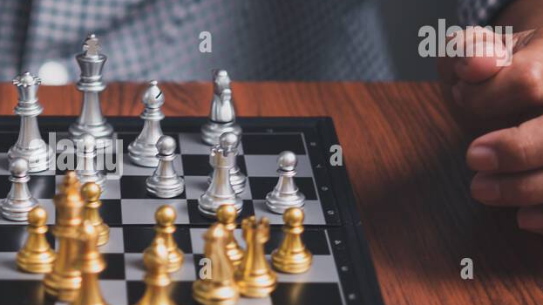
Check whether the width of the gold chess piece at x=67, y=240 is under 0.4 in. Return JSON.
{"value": false}
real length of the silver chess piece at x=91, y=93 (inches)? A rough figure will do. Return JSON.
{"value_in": 2}
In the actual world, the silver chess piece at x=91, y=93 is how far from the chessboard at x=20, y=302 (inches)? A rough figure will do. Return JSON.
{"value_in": 7}
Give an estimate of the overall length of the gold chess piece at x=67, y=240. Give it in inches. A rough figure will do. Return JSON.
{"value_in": 2}
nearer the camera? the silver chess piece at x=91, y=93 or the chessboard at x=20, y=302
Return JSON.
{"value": "chessboard"}
